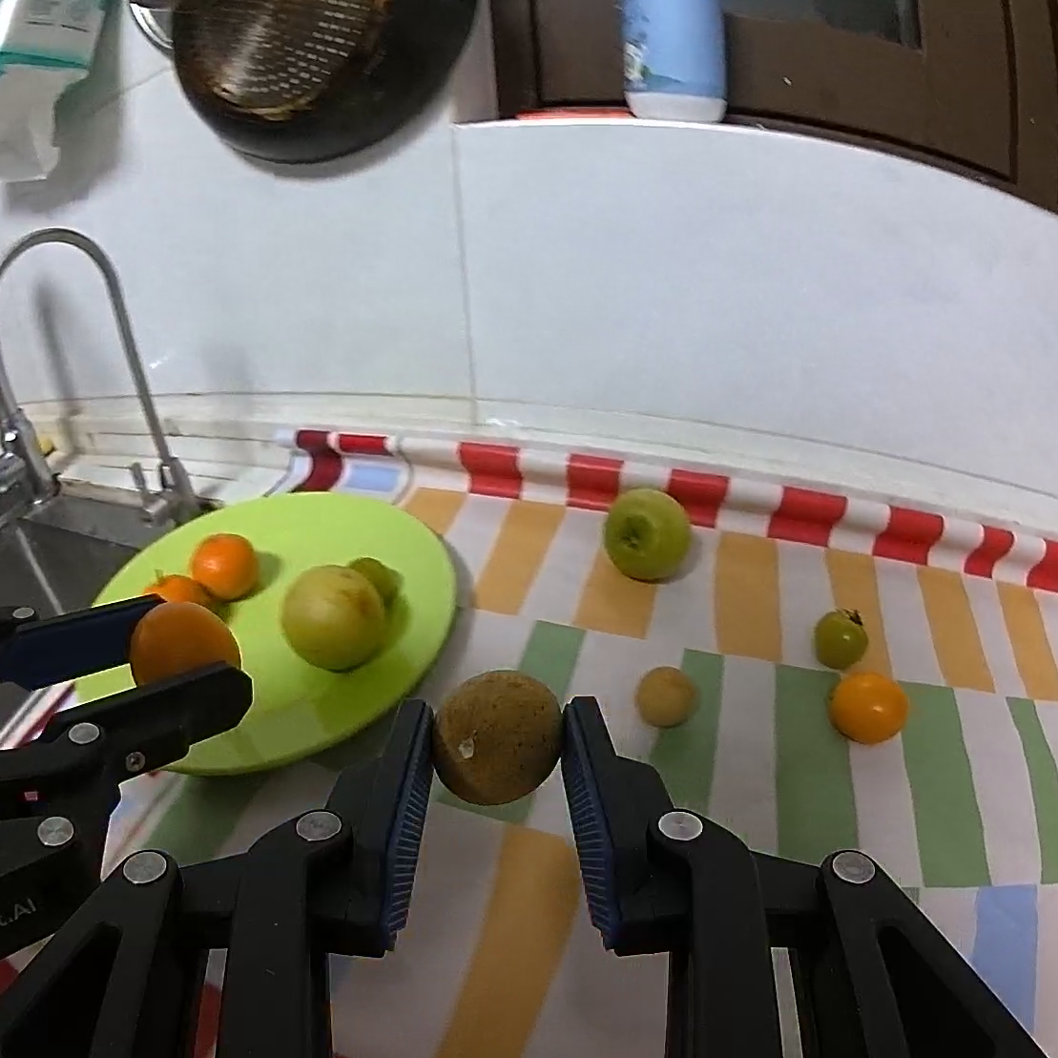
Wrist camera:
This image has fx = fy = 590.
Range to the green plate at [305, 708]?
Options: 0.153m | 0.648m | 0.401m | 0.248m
0.248m
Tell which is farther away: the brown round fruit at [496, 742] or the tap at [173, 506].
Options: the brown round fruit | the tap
the tap
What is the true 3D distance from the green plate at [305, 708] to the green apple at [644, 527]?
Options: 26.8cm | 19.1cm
19.1cm
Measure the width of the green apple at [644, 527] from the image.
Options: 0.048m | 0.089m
0.048m
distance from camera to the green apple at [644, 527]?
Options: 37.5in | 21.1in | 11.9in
11.9in
